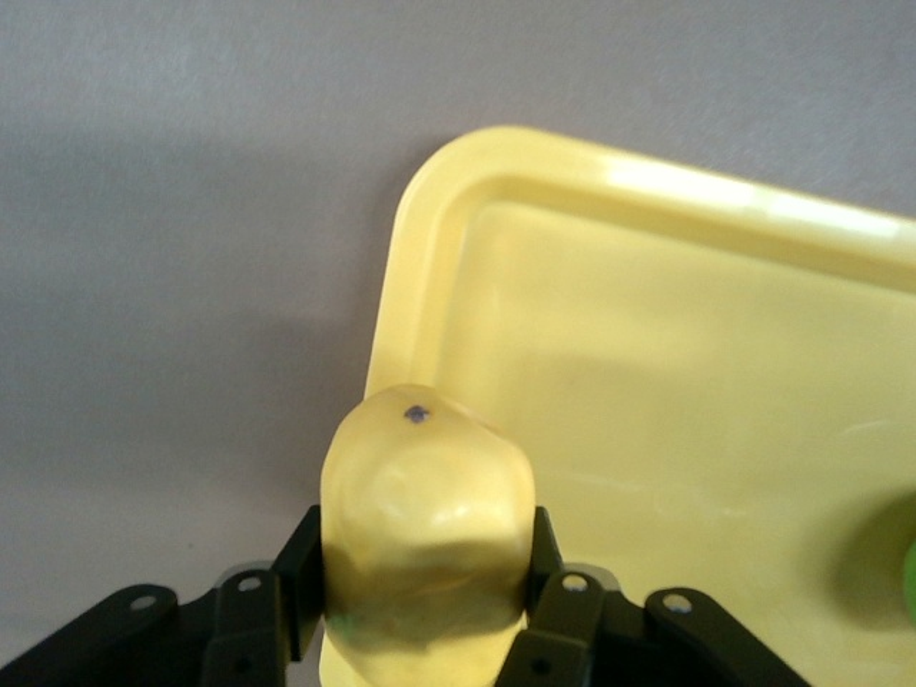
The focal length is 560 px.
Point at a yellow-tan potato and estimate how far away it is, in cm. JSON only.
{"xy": [425, 501], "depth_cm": 11.5}
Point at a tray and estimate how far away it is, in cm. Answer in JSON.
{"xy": [673, 359], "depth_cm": 22.0}
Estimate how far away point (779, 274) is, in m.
0.209
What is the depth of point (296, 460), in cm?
24.0
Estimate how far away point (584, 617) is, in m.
0.104
